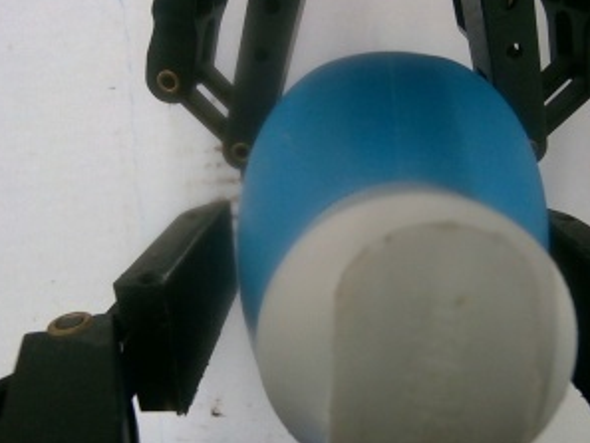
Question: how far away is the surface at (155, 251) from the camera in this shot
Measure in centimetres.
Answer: 8.0 cm

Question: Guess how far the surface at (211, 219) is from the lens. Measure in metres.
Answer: 0.092 m

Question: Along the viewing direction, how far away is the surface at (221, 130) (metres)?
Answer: 0.114 m

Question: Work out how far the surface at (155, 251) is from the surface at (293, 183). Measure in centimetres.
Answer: 2.8 cm

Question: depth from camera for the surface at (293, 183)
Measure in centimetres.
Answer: 8.1 cm

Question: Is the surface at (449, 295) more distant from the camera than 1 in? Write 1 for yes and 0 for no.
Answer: 1

